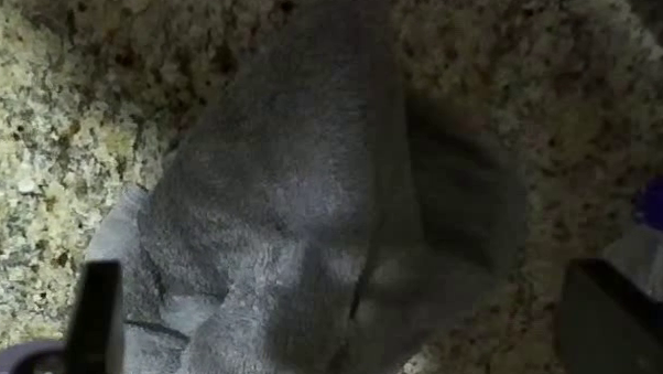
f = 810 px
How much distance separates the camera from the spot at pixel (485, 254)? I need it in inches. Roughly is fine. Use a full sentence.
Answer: Seen from the camera, the spot at pixel (485, 254) lies at a depth of 19 in.
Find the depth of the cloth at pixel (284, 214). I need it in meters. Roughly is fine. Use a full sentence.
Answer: The range from the camera to the cloth at pixel (284, 214) is 0.38 m.
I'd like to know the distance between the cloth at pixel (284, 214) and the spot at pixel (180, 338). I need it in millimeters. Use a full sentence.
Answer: In the real scene, the cloth at pixel (284, 214) and the spot at pixel (180, 338) are separated by 96 mm, point to point.
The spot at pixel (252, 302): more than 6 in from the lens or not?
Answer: Yep.
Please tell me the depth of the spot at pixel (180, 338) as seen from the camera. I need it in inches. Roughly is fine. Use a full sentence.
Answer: Looking through the camera, the spot at pixel (180, 338) is about 17 in away.
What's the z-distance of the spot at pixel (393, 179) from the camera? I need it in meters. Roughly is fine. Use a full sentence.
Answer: Seen from the camera, the spot at pixel (393, 179) lies at a depth of 0.42 m.
